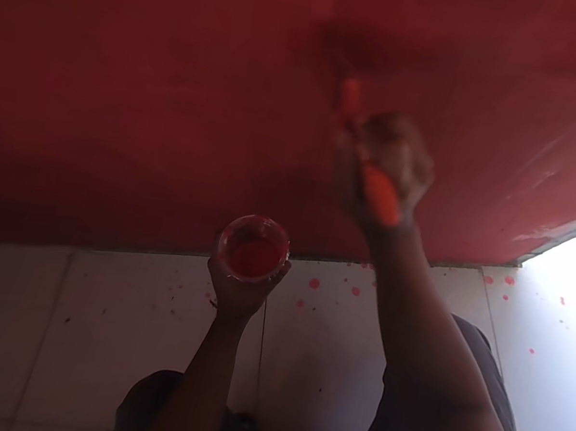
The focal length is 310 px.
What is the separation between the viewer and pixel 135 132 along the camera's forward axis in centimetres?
59.3

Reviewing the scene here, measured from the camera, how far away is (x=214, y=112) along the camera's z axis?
74.0cm

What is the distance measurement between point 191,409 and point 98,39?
1.754ft

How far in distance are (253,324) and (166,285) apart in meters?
0.287

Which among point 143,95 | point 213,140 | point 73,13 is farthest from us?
point 213,140

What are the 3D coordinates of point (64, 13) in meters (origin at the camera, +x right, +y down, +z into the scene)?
(-0.277, -0.252, 0.386)

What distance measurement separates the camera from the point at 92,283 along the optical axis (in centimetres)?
91.1

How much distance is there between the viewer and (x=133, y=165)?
0.623 m

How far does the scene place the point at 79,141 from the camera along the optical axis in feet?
1.602

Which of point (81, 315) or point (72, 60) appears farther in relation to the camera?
point (81, 315)

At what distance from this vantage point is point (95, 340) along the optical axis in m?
0.891

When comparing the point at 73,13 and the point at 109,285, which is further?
the point at 109,285

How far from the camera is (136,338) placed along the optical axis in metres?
0.892

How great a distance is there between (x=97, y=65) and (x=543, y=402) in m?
1.173

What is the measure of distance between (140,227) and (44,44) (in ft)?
1.393

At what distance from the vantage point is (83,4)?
40.8 cm

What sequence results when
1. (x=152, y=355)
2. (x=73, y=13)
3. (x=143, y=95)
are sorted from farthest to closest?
(x=152, y=355) > (x=143, y=95) > (x=73, y=13)

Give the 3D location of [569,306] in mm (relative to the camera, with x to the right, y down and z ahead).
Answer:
(749, 242, 828)

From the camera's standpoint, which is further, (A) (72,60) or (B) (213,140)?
(B) (213,140)

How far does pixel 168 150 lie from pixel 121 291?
1.626 ft

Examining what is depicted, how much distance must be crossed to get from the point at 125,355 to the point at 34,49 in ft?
2.656

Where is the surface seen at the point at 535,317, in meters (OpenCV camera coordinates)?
(0.655, 0.271, 0.821)

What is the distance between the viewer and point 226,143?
80.2cm
